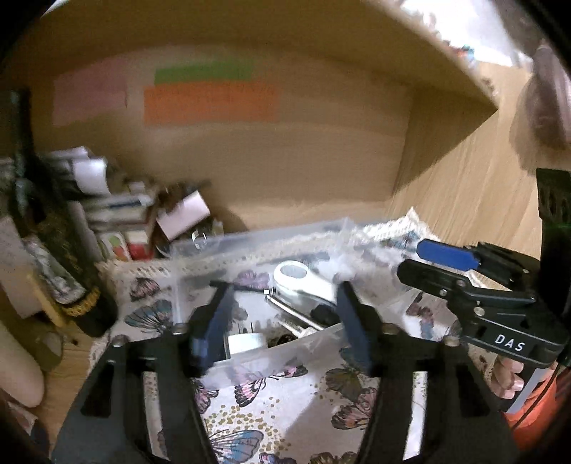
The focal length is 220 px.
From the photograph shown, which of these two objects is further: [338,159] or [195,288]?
[338,159]

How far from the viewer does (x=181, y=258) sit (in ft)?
0.848

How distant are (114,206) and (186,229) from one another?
0.108 m

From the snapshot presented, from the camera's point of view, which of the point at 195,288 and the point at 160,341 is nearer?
the point at 160,341

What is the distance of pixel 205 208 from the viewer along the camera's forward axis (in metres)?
0.285

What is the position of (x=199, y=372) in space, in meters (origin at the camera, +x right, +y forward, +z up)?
(-0.031, 0.063, -0.052)

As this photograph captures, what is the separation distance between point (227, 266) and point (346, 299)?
0.244m

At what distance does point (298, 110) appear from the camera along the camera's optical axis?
1.059ft

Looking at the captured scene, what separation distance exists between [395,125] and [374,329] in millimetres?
471

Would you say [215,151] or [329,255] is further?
[329,255]

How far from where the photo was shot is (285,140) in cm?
34.7

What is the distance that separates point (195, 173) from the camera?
32.0 cm

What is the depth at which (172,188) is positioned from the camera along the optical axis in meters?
0.282

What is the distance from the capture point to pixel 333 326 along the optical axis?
17.0 cm

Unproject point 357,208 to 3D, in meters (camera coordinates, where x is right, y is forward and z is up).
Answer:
(0.168, 0.492, 0.050)

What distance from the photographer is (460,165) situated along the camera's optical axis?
0.309 meters

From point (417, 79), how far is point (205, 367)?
18.22 inches
